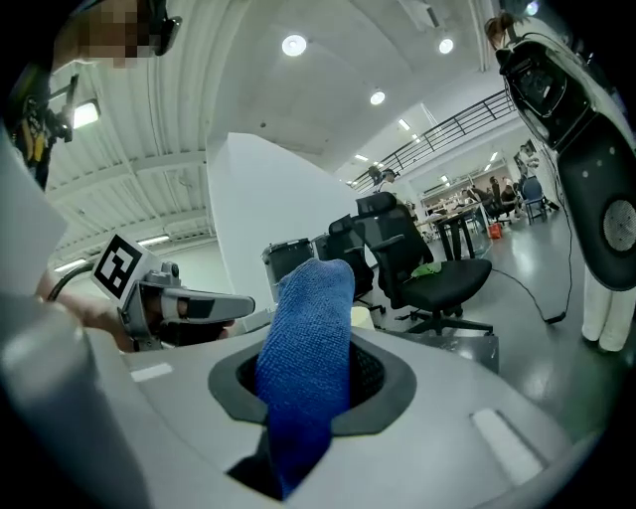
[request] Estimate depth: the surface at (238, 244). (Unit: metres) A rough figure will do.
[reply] about 1.24 metres
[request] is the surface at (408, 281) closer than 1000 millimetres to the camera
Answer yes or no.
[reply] yes
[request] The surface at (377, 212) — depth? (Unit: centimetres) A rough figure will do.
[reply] about 112 centimetres
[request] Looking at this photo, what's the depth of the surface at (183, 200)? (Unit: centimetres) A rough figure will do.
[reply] about 221 centimetres
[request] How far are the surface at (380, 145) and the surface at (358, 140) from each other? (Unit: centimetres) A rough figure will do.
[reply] about 103 centimetres
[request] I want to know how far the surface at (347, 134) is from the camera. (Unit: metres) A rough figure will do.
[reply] about 5.05 metres
